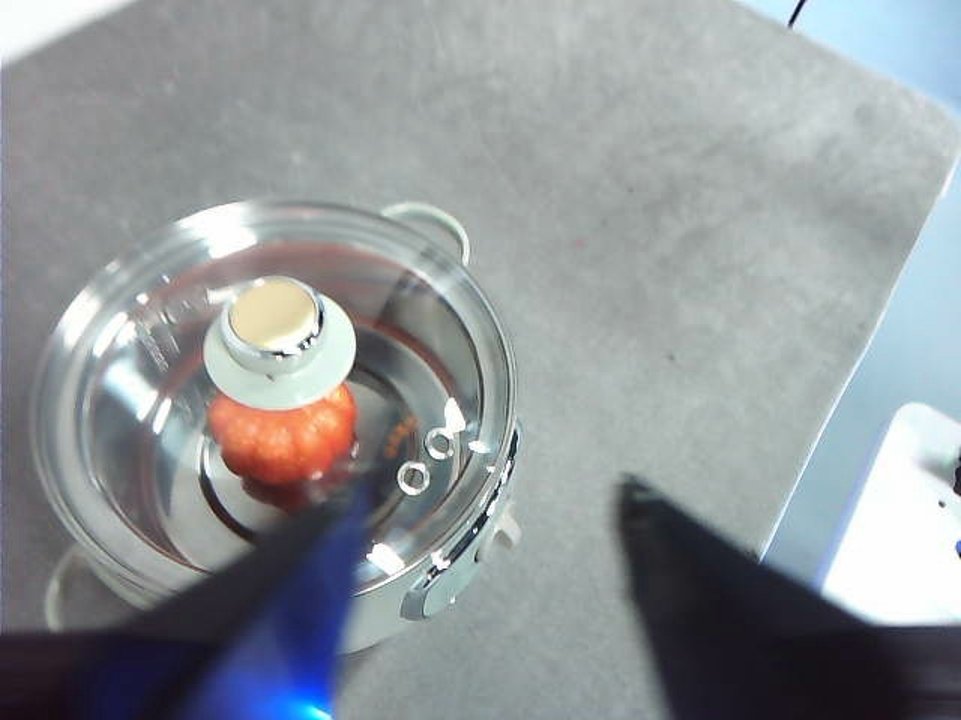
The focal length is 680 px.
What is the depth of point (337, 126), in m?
0.643
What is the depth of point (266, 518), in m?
0.441
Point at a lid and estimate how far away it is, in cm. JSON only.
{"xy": [272, 303], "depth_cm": 31.6}
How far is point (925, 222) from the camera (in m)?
0.657
